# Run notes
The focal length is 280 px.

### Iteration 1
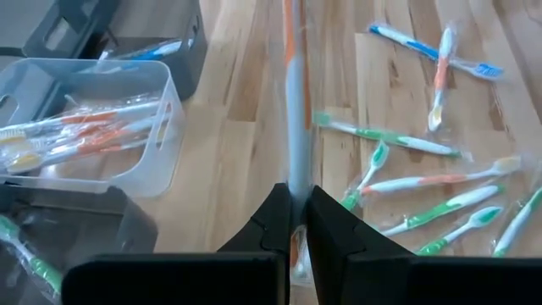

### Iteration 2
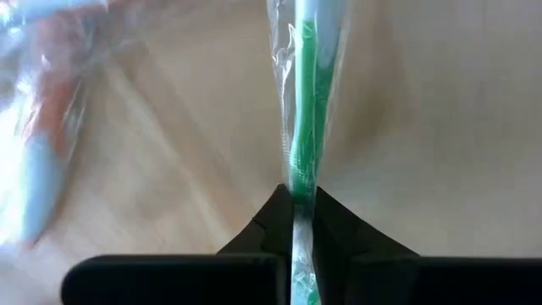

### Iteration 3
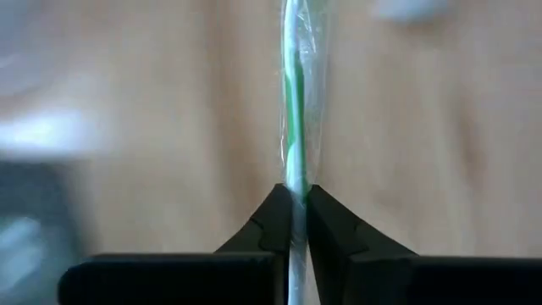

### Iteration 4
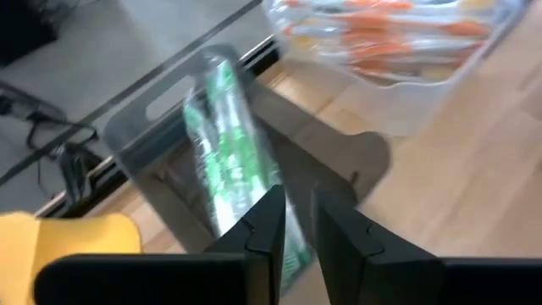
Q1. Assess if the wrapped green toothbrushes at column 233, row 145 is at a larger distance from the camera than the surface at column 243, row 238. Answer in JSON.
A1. {"result": true}

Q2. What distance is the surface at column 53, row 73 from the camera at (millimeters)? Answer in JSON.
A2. {"result_mm": 1736}

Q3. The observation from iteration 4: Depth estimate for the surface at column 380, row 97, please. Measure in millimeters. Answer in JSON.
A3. {"result_mm": 231}

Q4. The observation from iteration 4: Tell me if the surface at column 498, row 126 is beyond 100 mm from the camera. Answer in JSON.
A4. {"result": true}

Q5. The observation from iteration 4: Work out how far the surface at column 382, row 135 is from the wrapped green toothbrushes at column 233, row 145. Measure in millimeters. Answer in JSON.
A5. {"result_mm": 147}

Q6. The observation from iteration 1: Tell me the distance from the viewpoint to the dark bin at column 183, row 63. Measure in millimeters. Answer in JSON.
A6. {"result_mm": 334}

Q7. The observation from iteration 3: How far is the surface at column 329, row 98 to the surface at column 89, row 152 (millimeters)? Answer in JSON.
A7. {"result_mm": 198}

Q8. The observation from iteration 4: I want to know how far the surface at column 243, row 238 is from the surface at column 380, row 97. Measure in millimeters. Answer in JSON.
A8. {"result_mm": 205}

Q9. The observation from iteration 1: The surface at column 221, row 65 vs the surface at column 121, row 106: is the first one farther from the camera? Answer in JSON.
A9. {"result": true}

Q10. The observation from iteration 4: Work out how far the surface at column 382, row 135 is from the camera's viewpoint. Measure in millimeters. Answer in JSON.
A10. {"result_mm": 269}

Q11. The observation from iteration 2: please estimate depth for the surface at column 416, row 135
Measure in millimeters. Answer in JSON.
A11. {"result_mm": 108}

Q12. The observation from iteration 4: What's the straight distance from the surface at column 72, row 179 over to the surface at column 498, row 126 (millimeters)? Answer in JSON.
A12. {"result_mm": 410}

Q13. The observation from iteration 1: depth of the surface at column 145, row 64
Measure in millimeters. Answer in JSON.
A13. {"result_mm": 300}

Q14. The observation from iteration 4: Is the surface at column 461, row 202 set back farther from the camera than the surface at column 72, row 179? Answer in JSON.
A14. {"result": false}

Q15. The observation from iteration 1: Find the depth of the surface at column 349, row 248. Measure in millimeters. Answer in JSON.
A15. {"result_mm": 61}

